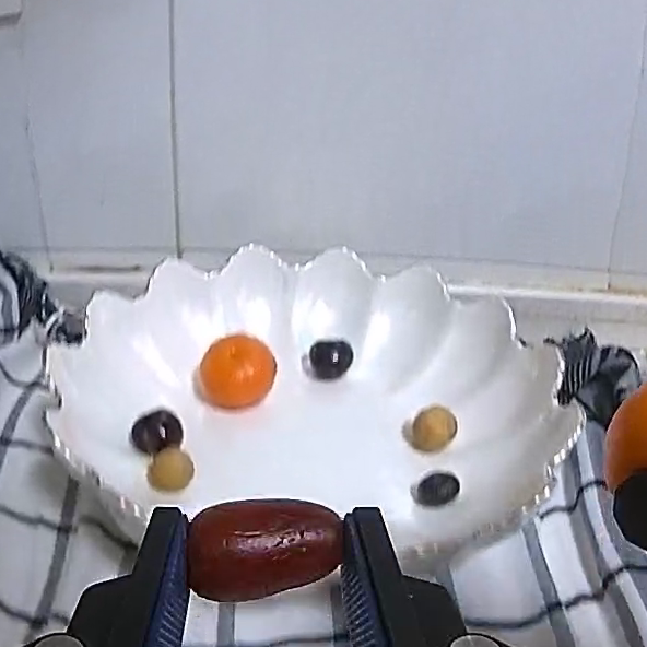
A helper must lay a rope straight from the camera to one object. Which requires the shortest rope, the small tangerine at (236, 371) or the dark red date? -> the dark red date
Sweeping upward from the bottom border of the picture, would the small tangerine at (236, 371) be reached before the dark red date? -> no
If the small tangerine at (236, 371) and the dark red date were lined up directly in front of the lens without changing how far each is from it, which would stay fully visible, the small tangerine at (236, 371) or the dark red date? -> the dark red date
